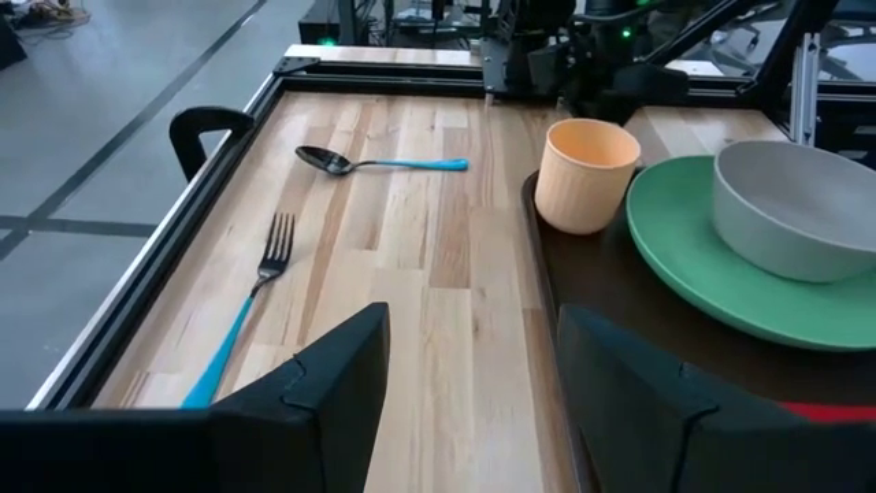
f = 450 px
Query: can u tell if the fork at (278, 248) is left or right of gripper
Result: Left
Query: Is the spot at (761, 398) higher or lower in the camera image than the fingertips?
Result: Lower
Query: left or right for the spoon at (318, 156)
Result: Left
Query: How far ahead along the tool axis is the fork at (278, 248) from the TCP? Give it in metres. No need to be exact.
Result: 0.31 m
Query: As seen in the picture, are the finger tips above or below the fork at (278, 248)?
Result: Below
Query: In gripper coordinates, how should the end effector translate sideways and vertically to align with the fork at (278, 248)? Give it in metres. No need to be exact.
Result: Left by 0.17 m and down by 0.09 m
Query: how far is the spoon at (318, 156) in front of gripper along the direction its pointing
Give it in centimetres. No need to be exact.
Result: 42 cm
